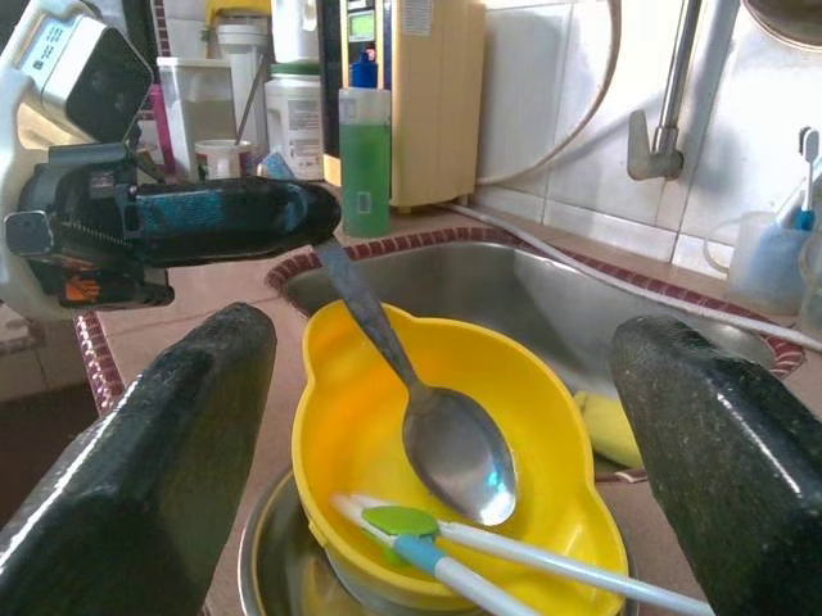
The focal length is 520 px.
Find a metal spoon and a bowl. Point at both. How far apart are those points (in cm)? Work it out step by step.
Metal spoon: at (457, 452), depth ≈ 21.6 cm
Bowl: at (347, 439), depth ≈ 21.9 cm
Offset across the image ≈ 4.7 cm
Depth offset = 21.9 − 21.6 = 0.3 cm
Straight-line distance = √(offset across the image² + depth offset²) = √(4.7² + 0.3²) = 4.7 cm
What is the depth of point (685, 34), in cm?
50.4
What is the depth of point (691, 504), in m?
0.07
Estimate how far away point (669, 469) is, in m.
0.08
